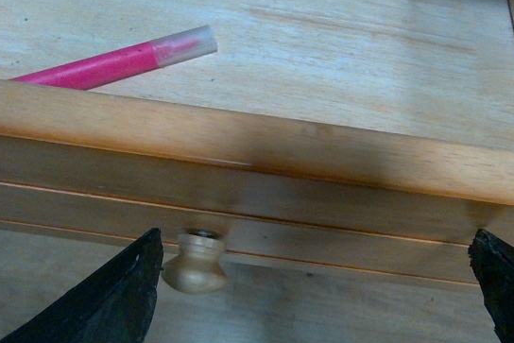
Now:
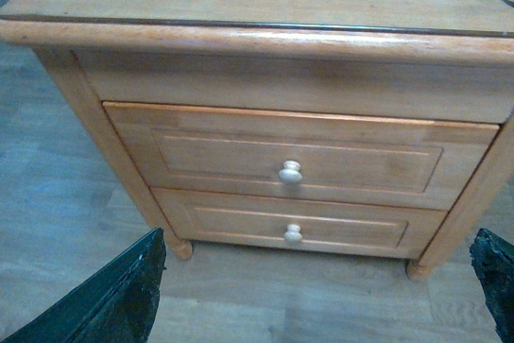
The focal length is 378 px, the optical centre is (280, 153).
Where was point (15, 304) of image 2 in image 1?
out of view
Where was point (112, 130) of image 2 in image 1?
out of view
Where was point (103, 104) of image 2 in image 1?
out of view
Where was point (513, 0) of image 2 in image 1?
out of view
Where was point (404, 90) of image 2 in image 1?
out of view
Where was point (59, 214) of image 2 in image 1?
out of view
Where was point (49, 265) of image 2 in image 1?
out of view
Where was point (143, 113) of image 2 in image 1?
out of view
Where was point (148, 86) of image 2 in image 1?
out of view
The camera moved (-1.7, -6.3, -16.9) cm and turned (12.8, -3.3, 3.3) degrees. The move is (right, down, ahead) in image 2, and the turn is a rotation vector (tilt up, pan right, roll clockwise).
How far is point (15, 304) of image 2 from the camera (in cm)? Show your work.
Match in image 1: out of view, so can't triangulate
Estimated depth ≈ 62.4 cm
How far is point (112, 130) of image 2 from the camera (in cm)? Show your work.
Match in image 1: out of view, so can't triangulate
Estimated depth ≈ 38.6 cm
